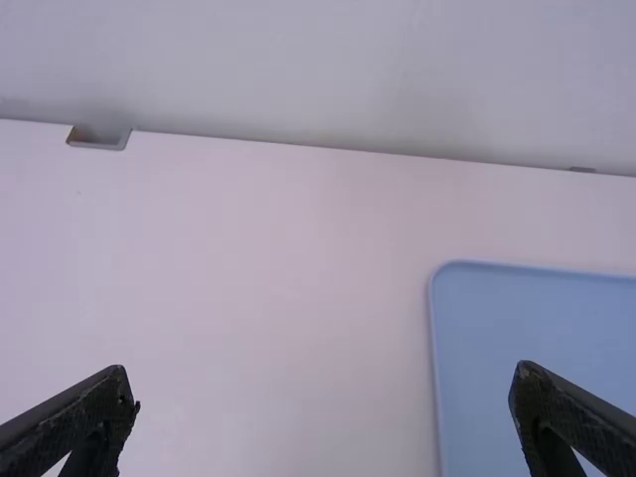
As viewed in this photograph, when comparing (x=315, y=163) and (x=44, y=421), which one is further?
(x=315, y=163)

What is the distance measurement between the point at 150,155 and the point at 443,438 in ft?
1.29

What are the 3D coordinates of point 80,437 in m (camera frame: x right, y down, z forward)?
(-0.047, 0.038, 0.076)

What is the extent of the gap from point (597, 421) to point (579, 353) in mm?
341

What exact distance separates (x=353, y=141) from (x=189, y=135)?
7.50 inches

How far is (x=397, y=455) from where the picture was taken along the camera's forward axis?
0.29 meters

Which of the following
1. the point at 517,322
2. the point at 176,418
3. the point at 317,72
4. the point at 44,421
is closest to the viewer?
the point at 44,421

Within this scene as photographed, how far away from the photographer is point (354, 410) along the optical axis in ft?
1.01

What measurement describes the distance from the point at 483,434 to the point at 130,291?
1.045 ft

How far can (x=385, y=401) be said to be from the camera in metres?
0.31

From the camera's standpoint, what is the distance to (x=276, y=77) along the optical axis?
1.307 ft

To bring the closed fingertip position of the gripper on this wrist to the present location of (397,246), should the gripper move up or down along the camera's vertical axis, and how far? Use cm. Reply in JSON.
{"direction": "up", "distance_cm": 3.1}

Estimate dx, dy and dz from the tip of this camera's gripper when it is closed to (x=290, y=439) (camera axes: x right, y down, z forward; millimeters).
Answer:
(-22, 115, 200)

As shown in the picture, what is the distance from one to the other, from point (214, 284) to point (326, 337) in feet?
0.37

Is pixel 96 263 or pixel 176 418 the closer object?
pixel 176 418

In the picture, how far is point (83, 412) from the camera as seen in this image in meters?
0.08

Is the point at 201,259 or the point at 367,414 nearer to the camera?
the point at 367,414

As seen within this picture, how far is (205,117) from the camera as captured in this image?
0.45 metres

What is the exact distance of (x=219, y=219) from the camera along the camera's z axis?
0.39 m

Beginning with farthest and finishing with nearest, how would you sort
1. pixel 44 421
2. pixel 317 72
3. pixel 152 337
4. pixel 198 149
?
1. pixel 198 149
2. pixel 317 72
3. pixel 152 337
4. pixel 44 421

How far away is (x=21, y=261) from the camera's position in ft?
1.15

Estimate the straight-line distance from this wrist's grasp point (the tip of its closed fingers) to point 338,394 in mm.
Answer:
236

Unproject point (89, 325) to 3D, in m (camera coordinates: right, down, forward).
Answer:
(-0.194, 0.070, 0.327)

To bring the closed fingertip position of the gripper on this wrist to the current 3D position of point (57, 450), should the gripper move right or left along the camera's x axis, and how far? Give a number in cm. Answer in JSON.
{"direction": "left", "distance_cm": 4.8}

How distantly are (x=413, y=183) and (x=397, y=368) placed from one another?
20.4 centimetres

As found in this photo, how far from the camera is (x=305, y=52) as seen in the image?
0.37m

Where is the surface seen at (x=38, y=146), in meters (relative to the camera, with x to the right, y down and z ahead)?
(-0.306, -0.105, 0.420)
